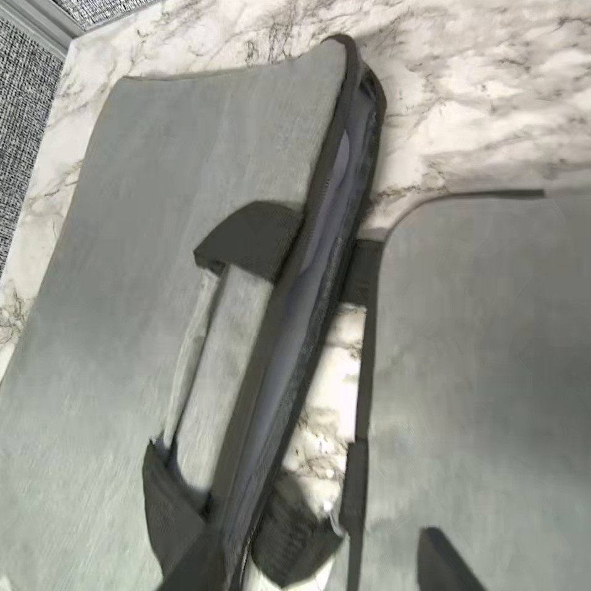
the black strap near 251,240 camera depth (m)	0.21
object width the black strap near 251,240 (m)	0.04
